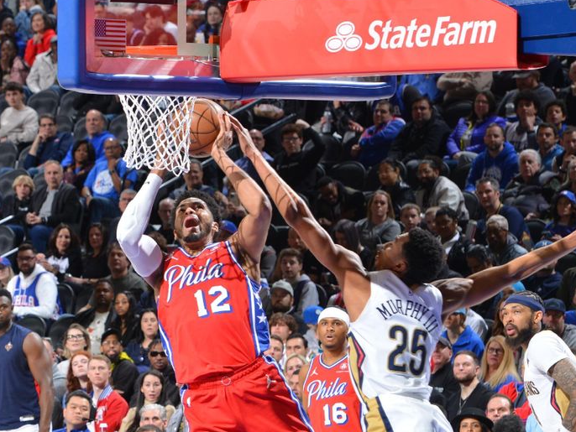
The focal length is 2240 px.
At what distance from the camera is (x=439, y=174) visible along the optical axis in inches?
885

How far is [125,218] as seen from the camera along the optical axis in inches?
454

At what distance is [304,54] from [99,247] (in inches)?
521

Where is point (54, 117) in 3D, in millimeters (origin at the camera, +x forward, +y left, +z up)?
(29220, 3039, 1281)

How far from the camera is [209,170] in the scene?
25.5m

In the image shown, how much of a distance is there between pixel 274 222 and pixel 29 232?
2.77 meters

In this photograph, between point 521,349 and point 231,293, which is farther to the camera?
point 521,349

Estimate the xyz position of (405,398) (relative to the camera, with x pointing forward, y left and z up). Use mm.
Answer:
(10397, -544, -851)

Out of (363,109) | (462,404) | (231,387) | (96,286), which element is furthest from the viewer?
(363,109)

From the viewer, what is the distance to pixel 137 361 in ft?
66.8

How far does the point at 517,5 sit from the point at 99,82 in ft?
7.53

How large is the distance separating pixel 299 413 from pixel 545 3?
310 centimetres

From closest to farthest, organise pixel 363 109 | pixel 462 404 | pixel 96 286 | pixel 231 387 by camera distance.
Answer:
pixel 231 387 < pixel 462 404 < pixel 96 286 < pixel 363 109

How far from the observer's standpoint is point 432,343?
10717 mm

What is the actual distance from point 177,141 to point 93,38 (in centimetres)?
187

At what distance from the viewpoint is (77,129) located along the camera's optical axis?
28.4 meters

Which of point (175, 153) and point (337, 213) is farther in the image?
point (337, 213)

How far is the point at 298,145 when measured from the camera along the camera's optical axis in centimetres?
2418

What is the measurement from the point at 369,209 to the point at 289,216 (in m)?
10.4

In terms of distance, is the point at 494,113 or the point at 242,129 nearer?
the point at 242,129

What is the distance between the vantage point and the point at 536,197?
21.1 meters

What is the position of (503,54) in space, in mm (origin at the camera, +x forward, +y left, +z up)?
(9288, -894, 672)

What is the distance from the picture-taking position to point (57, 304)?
22860mm
